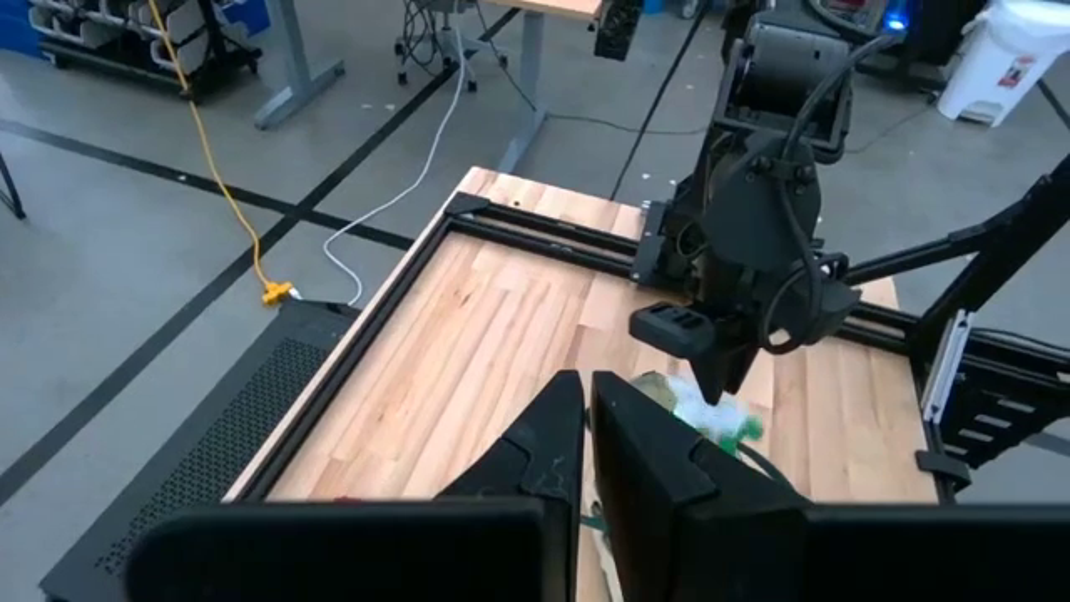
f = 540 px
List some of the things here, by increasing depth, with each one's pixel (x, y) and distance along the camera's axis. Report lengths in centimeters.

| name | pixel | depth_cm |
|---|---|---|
| black perforated metal panel | [203, 477] | 74.2 |
| black perforated metal panel | [980, 425] | 81.5 |
| gray office chair | [10, 196] | 202.9 |
| white plastic bin | [191, 56] | 256.0 |
| black storage rack | [129, 56] | 266.5 |
| white plastic bin | [1012, 44] | 300.3 |
| gray office chair | [442, 40] | 311.3 |

